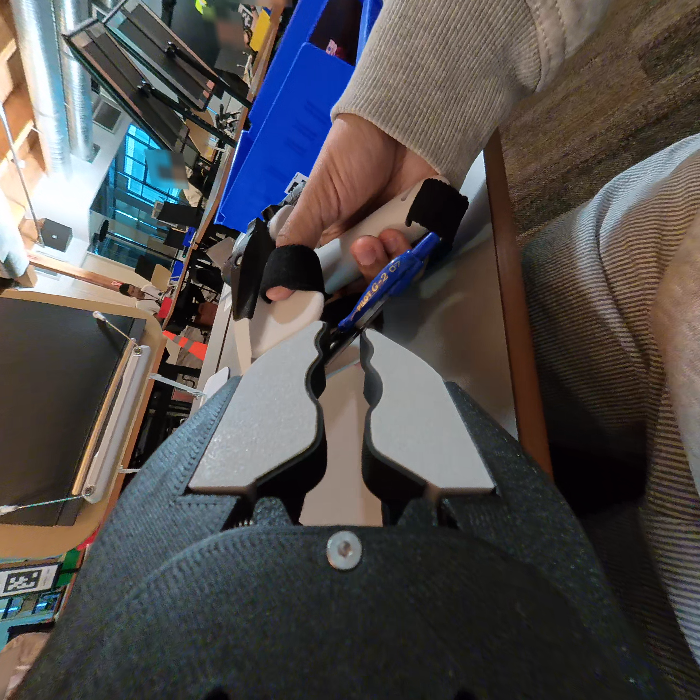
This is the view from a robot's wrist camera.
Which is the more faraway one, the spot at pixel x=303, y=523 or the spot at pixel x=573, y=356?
the spot at pixel x=303, y=523
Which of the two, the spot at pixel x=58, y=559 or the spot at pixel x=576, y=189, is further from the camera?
the spot at pixel x=58, y=559
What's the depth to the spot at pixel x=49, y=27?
364.8 cm
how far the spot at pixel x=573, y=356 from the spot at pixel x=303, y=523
23.6 cm
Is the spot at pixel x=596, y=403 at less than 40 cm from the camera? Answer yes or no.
yes
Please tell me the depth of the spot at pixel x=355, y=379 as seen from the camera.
23.5 cm
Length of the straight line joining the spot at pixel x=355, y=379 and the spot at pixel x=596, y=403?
16.5 cm
